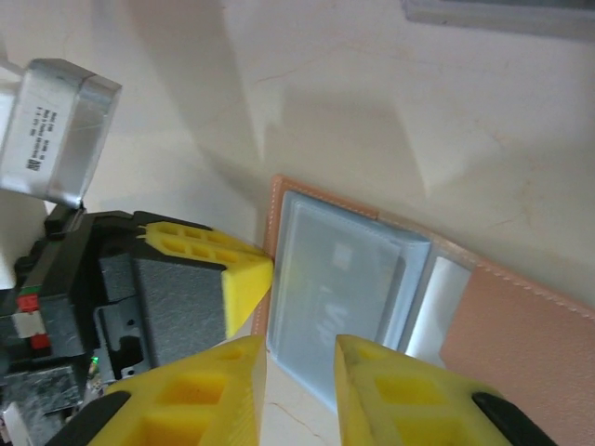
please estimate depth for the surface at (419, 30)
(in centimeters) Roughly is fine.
13 centimeters

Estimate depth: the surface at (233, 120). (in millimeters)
200 millimeters

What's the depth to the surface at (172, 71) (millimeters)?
229 millimeters

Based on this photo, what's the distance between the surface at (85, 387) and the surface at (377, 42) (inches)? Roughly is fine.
6 inches

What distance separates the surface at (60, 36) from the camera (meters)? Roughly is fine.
0.33 meters

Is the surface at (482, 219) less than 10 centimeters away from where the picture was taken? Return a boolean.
False

